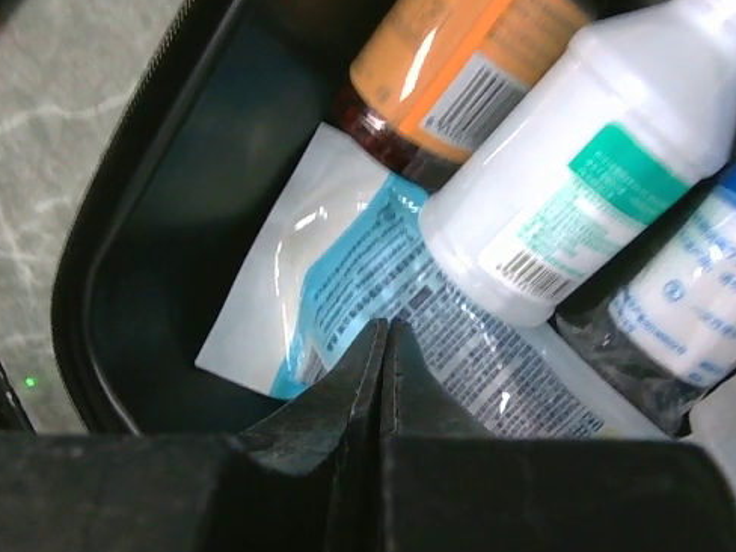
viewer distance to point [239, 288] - 20.5 cm
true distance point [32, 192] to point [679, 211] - 29.4 cm
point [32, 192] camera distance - 30.4 cm
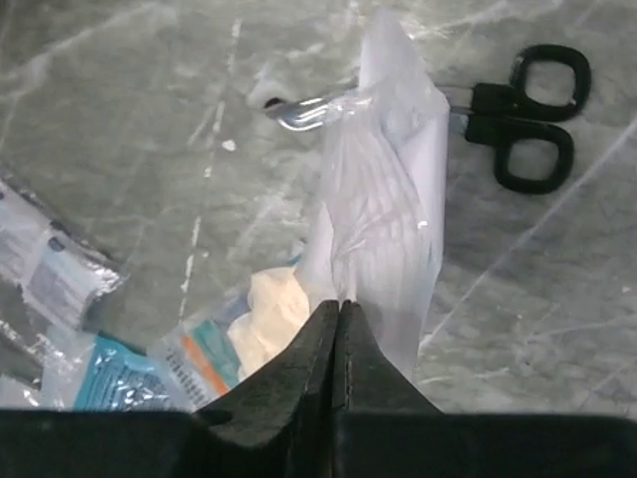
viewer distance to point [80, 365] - 34.3 cm
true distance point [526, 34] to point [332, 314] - 16.9 cm
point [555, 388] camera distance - 26.1 cm
